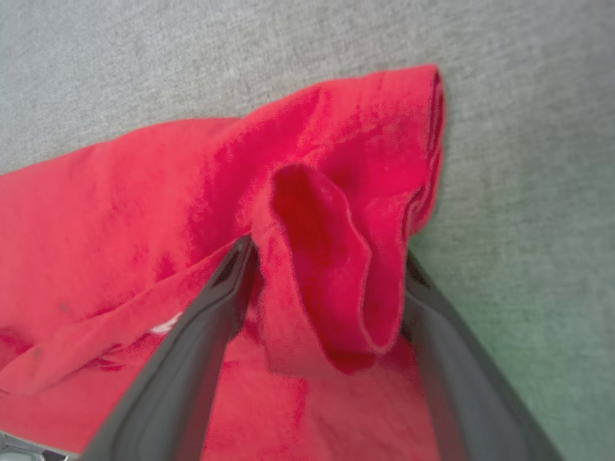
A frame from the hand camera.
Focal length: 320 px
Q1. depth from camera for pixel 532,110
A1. 0.077 m

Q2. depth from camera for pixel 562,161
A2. 0.076 m

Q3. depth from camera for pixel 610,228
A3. 0.074 m

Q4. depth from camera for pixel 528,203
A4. 0.080 m

